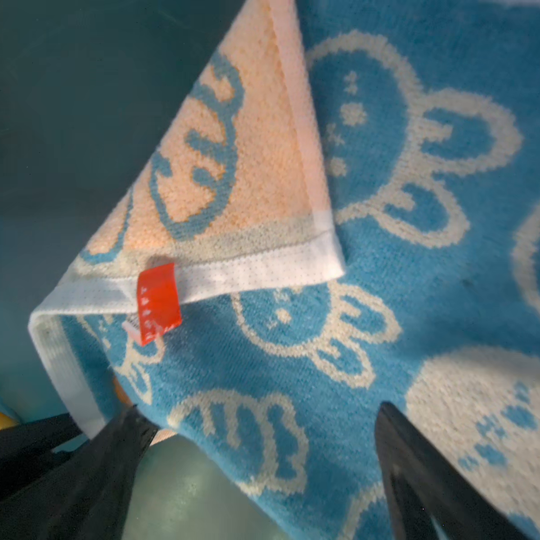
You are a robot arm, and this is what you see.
Compute the real length of the orange tag. Roughly 24 millimeters at its longest.
Tell me how far it is between the towel at column 495, row 119 and the orange tag at column 159, row 312. Estimated: 112 millimeters.
From this photo, how wide is the orange tag? It's about 15 millimeters across.
Who's farther from the camera here, the towel or the orange tag? The orange tag, by depth.
